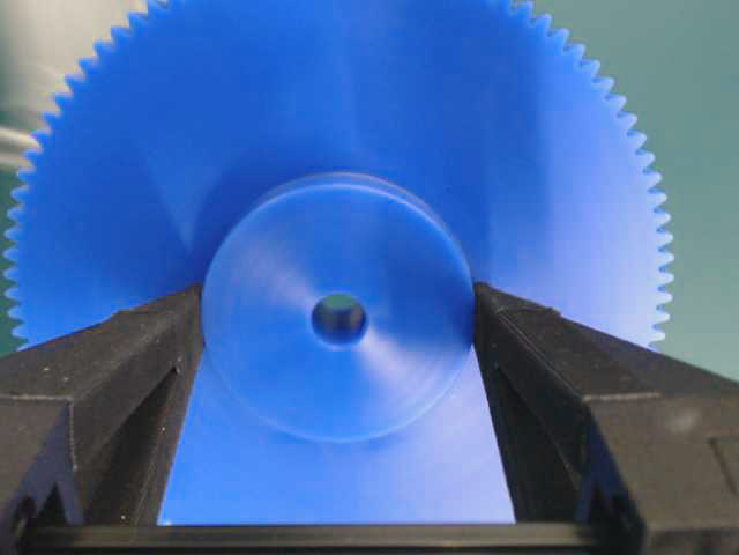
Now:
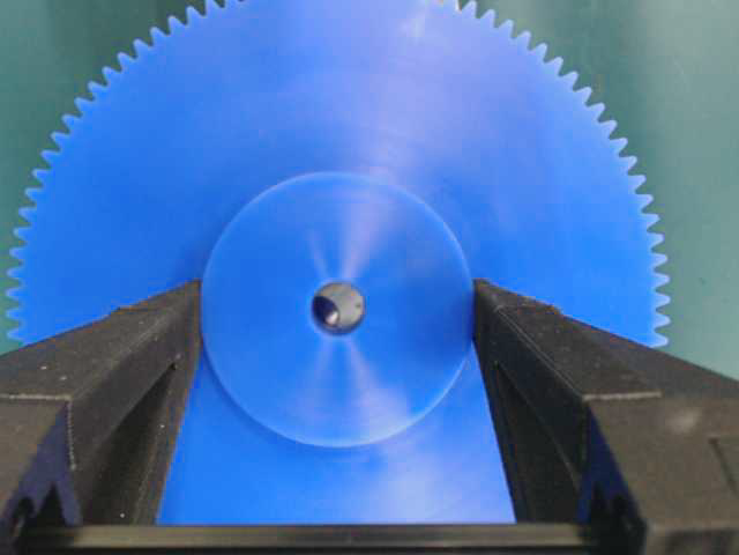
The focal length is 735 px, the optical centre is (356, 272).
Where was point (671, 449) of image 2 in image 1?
on the gripper
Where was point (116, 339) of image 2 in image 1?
on the gripper
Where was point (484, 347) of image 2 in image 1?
on the gripper
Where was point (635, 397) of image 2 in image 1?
on the gripper
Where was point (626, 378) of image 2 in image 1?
on the gripper
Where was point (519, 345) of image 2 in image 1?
on the gripper
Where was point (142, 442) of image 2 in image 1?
on the gripper
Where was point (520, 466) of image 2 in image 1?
on the gripper
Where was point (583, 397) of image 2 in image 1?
on the gripper
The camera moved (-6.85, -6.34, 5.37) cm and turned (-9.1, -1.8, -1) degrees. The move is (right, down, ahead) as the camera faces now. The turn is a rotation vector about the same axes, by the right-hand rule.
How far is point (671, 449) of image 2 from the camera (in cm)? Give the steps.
Same point in image 1: it moves with the camera, so can't triangulate
Depth by eye ≈ 8.9 cm
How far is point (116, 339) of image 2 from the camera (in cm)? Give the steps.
Same point in image 1: it moves with the camera, so can't triangulate
Depth by eye ≈ 12.5 cm
